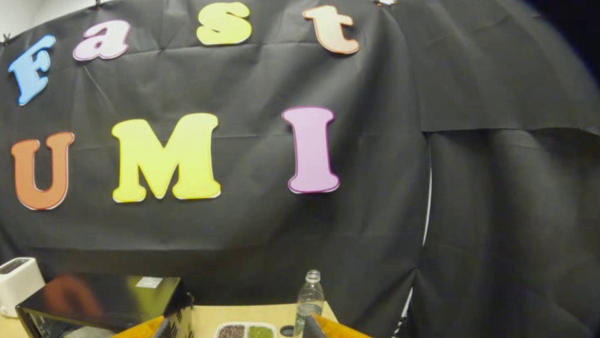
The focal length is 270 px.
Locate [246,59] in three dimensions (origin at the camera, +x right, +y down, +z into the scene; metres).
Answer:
(-0.146, -0.407, 0.783)

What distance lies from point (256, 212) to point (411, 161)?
0.562 m

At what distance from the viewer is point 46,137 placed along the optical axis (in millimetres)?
595

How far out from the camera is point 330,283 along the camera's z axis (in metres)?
0.815

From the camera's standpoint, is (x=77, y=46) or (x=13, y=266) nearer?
(x=13, y=266)

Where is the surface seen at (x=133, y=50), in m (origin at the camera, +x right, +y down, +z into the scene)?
(-0.512, -0.496, 0.698)

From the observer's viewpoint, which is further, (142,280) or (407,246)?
(407,246)

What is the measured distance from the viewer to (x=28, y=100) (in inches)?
22.00

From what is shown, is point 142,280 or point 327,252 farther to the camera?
point 327,252

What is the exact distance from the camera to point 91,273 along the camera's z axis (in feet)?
1.462

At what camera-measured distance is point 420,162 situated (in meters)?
0.878

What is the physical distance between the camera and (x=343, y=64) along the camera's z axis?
0.836m

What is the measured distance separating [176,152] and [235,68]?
1.167 ft

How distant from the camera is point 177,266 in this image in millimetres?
709

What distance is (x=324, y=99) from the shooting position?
817 millimetres

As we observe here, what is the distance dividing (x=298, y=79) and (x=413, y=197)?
57.7 centimetres

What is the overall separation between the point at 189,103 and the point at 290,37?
425 mm
